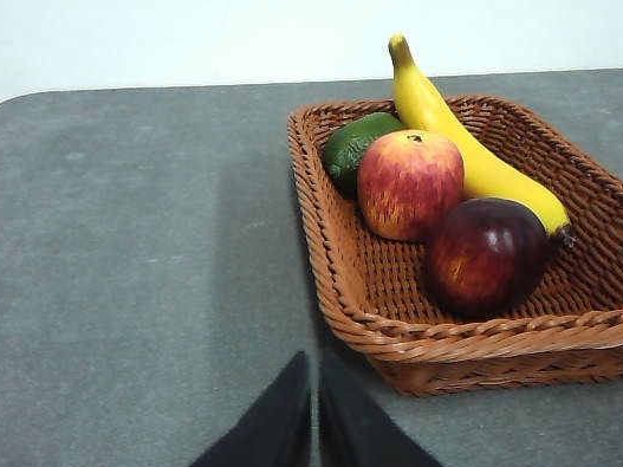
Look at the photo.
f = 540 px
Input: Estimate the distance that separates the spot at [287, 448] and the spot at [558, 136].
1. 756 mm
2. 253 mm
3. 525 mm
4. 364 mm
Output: 4. 364 mm
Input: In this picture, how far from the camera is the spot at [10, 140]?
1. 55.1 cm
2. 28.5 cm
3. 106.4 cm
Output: 1. 55.1 cm
